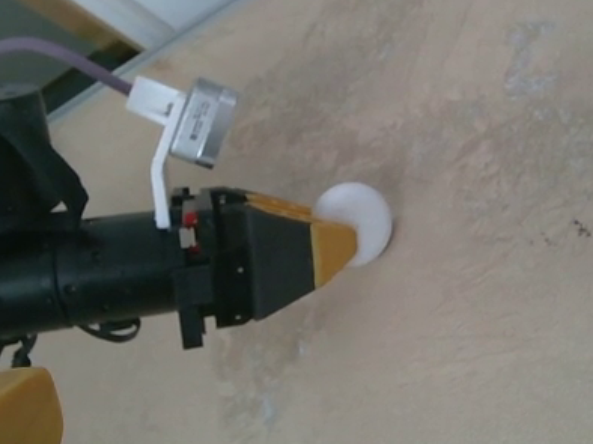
Operator: Guess how far the surface at x=542, y=63 is from the lens. (in centimetres) Leave out the unit.
Robot: 32.7
Operator: Guess how far the surface at x=26, y=208 is from the lens. (in centimetres) Leave out the unit.
Robot: 28.2
Operator: Guess how far the surface at x=363, y=116 is from the lens. (in centimetres) Leave out the unit.
Robot: 41.5
Operator: Guess how far the surface at x=398, y=420 is from the lens. (in centimetres) Leave out the unit.
Robot: 31.2
